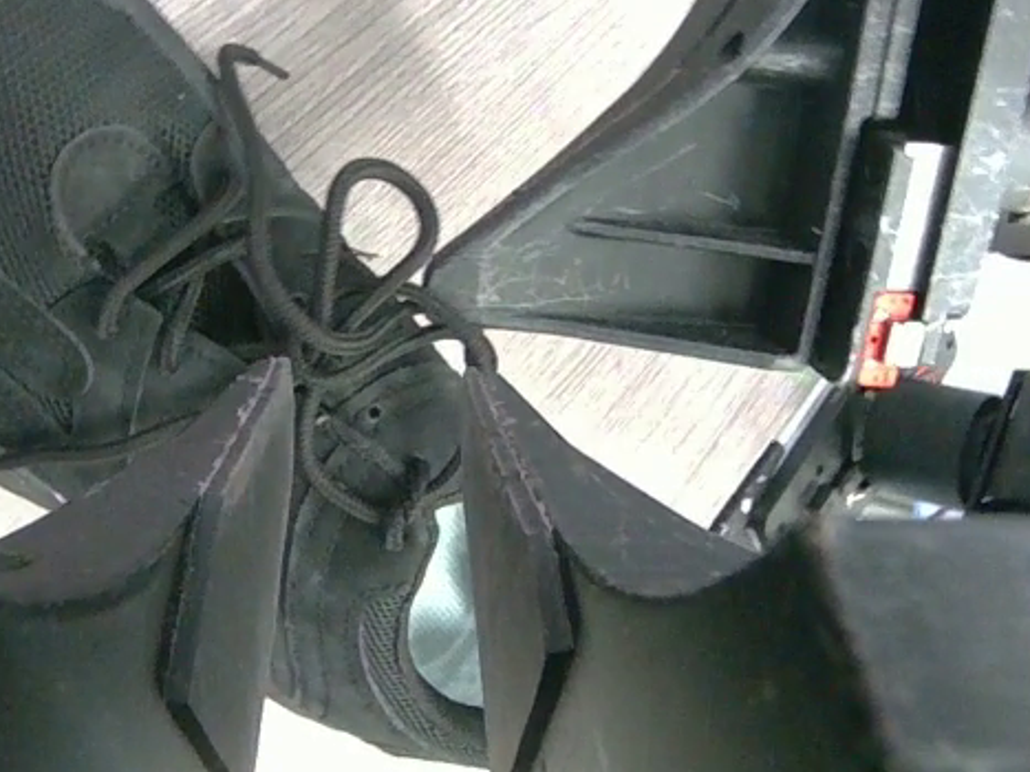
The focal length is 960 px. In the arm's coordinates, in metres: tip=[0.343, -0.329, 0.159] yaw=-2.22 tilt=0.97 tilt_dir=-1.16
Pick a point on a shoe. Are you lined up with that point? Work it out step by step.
Shoe: at (73, 250)
Going straight down, the gripper lands at: (191, 332)
Gap right in the picture ≈ -0.023 m
Gap up in the picture ≈ 0.017 m
Picture right, in the arm's axes = (cos(yaw), sin(yaw)) = (cos(-2.22), sin(-2.22)) = (-0.605, -0.797)
Picture up, in the arm's axes = (-sin(yaw), cos(yaw)) = (0.797, -0.605)
Move = gap right × picture right + gap up × picture up = -0.023 × (-0.605, -0.797) + 0.017 × (0.797, -0.605) = (0.027, 0.008) m
Goal = tip + move = (0.343, -0.329) + (0.027, 0.008) = (0.370, -0.321) m
Distance to move = √(0.027² + 0.008²) = 0.028 m
Lined up (within 0.02 m)? 0.028 ≥ 0.02, so no
